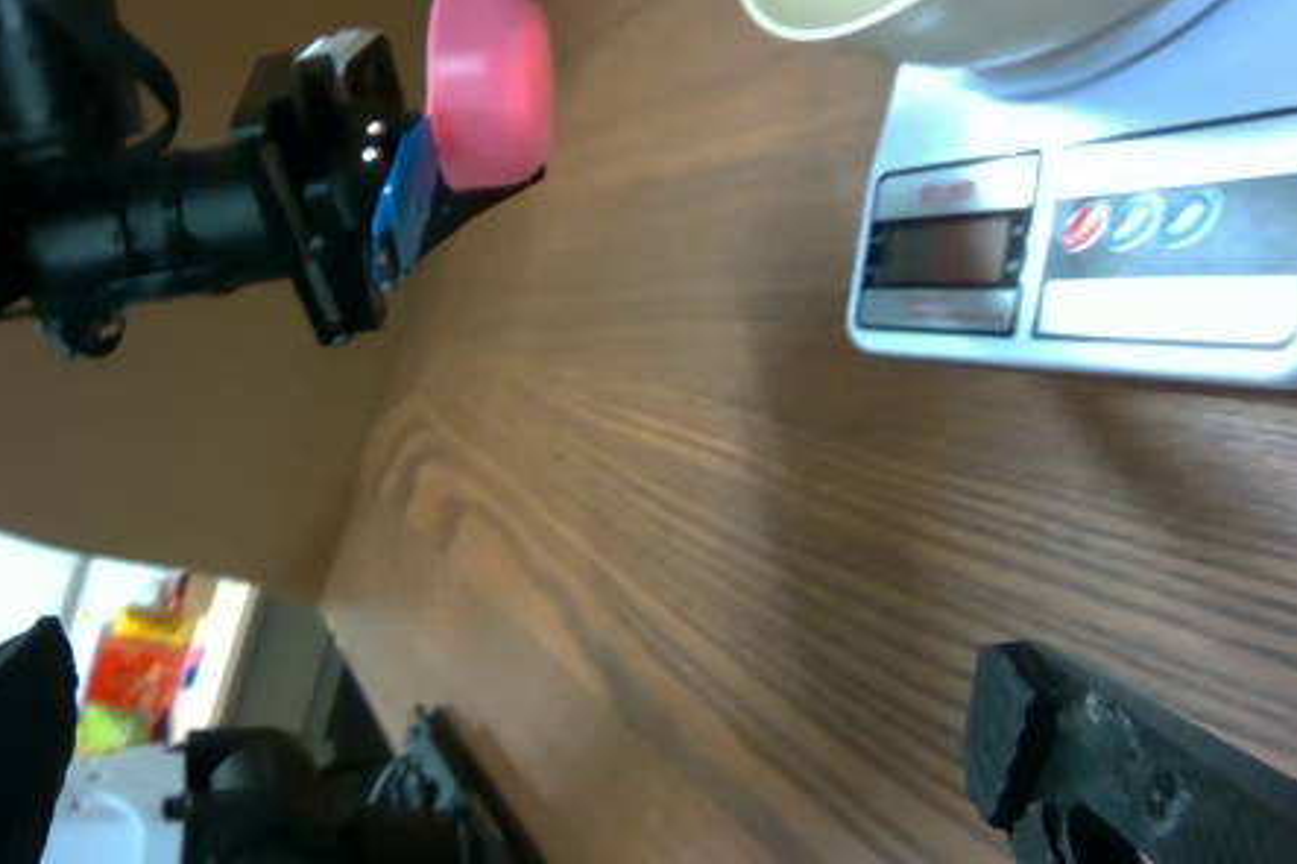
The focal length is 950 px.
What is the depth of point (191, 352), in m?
0.923
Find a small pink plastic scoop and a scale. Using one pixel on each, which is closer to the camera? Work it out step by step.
Small pink plastic scoop: at (493, 54), depth ~ 30.9 cm
Scale: at (1128, 194), depth ~ 24.4 cm
Compare the depths: 24.4 < 30.9
Closer to the camera: scale
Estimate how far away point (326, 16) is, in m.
0.944
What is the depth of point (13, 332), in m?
0.872
